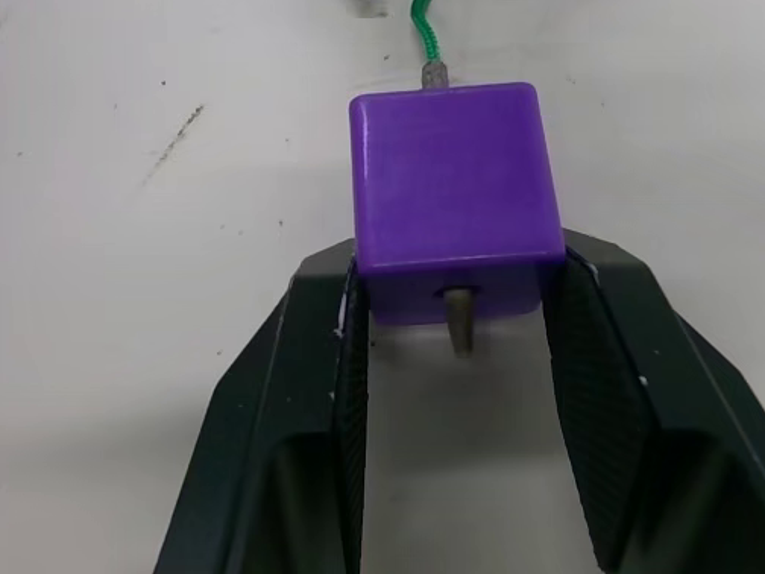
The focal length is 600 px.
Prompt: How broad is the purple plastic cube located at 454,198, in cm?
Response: 2.8

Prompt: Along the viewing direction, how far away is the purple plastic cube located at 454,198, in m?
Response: 0.082

